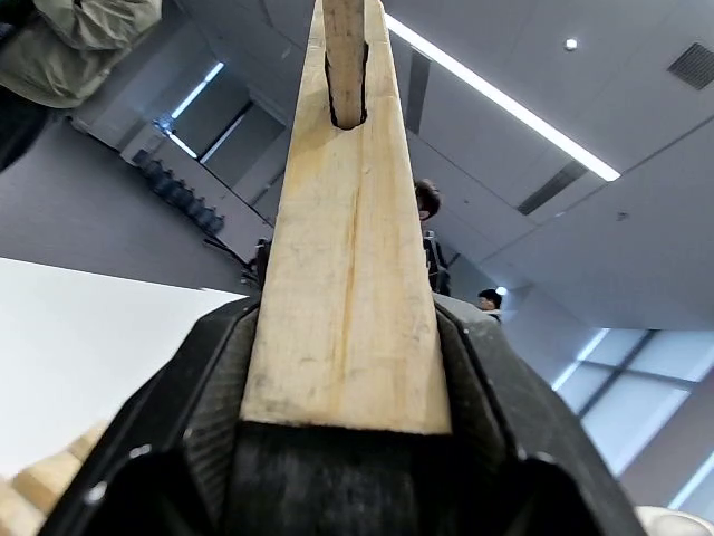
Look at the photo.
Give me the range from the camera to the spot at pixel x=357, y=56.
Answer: 0.094 meters
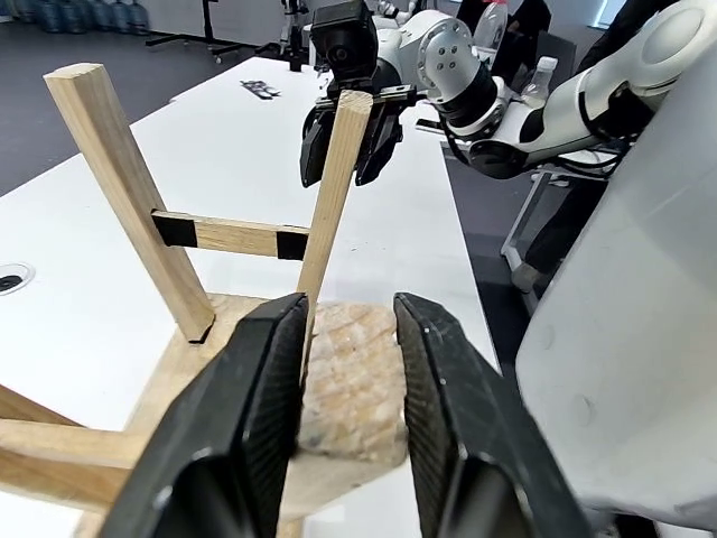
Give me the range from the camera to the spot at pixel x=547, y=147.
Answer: 0.353 meters
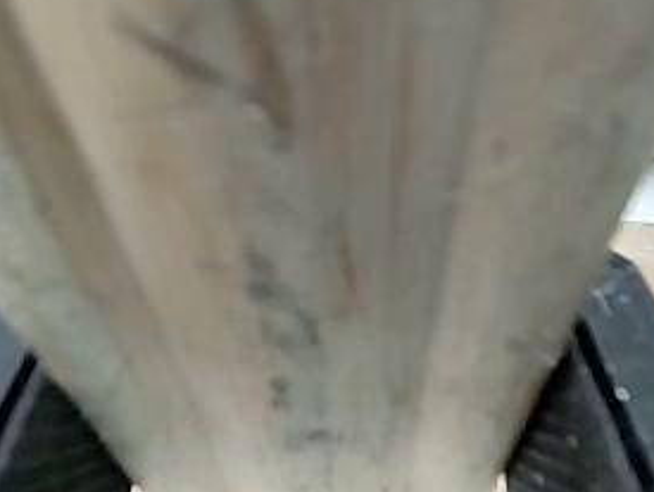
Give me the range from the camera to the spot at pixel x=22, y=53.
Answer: 0.041 meters
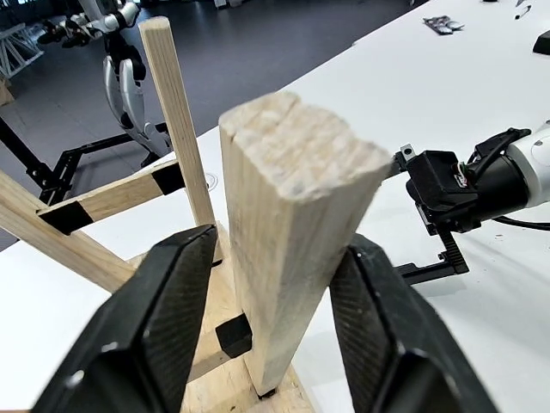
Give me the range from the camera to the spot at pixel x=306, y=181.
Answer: 0.055 meters
